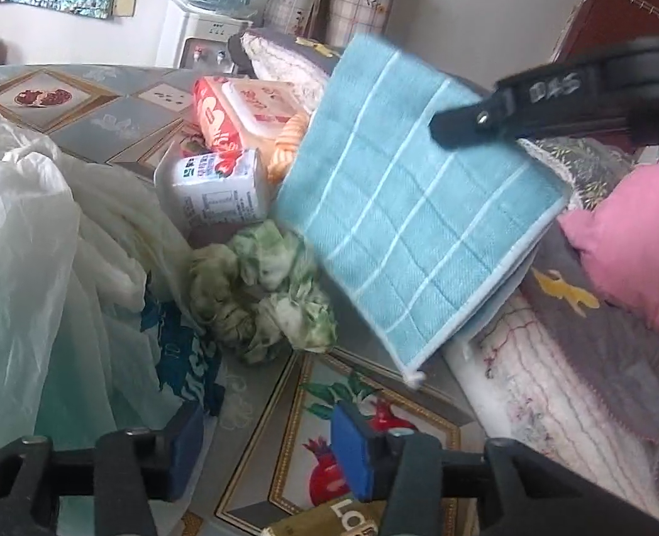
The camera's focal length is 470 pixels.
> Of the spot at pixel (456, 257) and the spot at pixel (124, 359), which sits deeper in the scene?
the spot at pixel (456, 257)
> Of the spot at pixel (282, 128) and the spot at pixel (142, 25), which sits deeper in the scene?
the spot at pixel (142, 25)
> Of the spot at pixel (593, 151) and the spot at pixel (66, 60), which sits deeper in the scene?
the spot at pixel (66, 60)
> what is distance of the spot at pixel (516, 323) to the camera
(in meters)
0.294 m
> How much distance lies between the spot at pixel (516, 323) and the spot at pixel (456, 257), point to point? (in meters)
0.083 m
